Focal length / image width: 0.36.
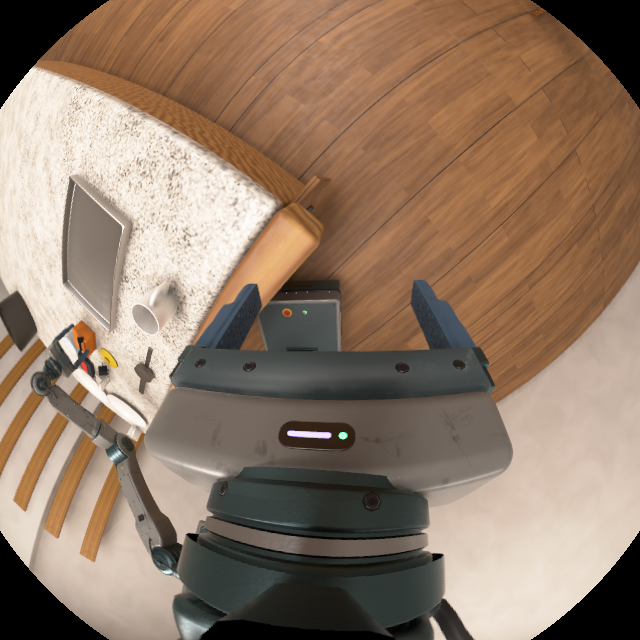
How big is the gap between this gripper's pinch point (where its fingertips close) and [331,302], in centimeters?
94.6

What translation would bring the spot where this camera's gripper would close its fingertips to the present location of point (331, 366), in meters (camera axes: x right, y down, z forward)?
(-0.007, 0.034, -0.090)

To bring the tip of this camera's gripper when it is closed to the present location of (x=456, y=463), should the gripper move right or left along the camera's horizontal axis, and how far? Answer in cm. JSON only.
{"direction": "right", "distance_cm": 2.2}

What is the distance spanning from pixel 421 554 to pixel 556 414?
8.877ft

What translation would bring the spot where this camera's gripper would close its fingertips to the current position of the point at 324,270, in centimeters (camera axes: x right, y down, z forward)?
(1.5, -26.1, 112.6)

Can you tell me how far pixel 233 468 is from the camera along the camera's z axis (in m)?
0.045

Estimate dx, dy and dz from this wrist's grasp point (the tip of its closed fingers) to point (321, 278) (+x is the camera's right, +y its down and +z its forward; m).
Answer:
(-0.002, -0.220, 1.156)

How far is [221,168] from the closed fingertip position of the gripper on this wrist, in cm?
28.2

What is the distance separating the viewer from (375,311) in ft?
4.638

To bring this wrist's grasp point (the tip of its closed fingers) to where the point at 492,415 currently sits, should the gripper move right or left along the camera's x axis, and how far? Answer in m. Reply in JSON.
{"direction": "right", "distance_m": 0.038}

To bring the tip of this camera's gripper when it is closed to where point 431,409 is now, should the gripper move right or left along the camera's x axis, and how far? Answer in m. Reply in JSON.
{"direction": "right", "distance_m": 0.020}

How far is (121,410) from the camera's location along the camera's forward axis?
2.720 feet

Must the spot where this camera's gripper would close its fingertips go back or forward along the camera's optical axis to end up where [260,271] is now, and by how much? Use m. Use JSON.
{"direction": "forward", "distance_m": 0.191}

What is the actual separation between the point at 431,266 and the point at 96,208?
4.778 feet

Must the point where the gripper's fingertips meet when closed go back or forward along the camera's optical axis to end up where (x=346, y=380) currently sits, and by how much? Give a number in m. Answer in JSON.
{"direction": "back", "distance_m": 0.095}

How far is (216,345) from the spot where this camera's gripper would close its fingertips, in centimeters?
8.9

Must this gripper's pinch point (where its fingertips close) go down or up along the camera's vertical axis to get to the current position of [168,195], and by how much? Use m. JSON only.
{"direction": "up", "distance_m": 0.190}

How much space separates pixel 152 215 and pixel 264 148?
2.971 ft

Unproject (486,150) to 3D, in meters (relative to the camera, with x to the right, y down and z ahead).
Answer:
(0.892, -0.908, 0.766)

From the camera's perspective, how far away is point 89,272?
380 millimetres
